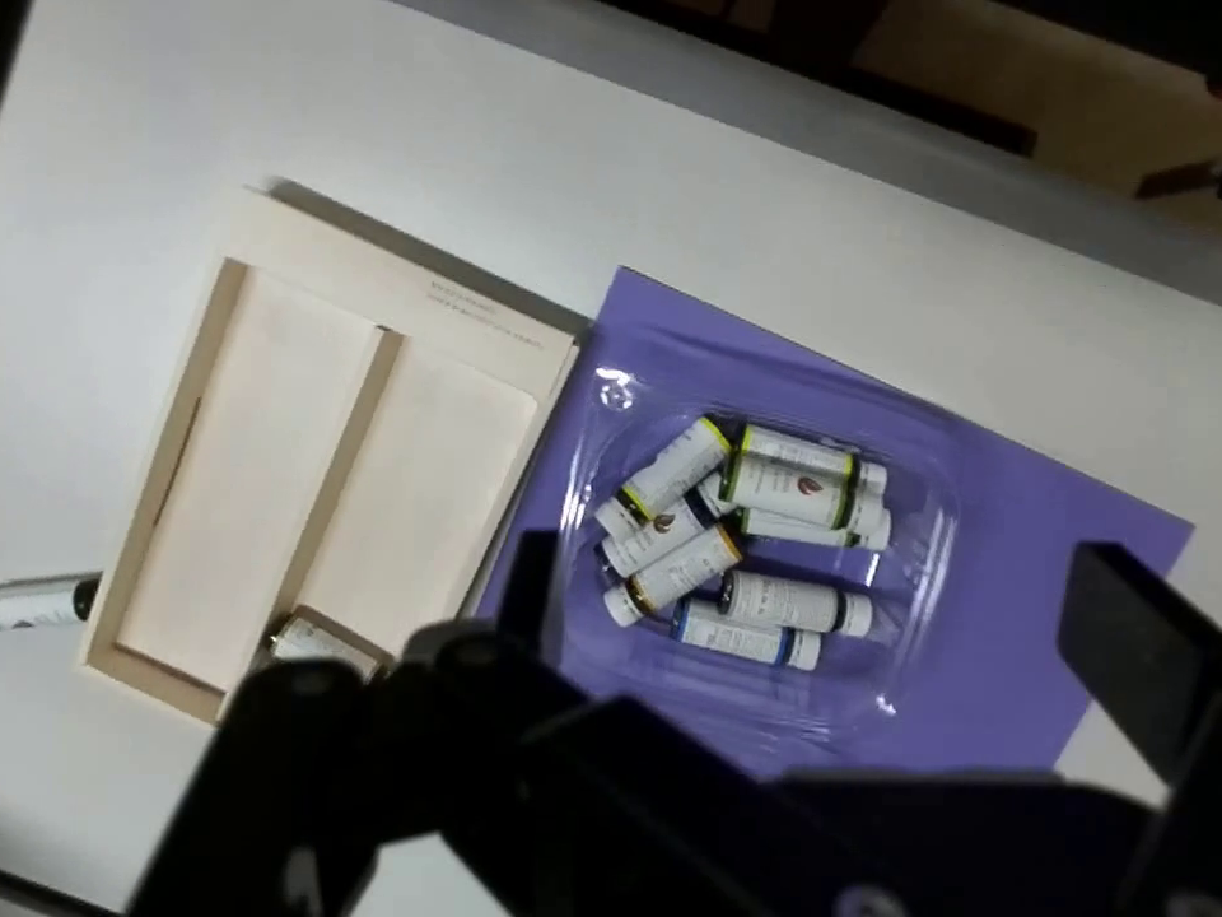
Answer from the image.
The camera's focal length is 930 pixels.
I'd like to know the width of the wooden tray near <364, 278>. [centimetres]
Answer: 18.6 cm.
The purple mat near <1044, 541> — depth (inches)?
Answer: 19.7 in.
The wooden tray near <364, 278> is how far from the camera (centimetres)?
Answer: 46.4 cm.
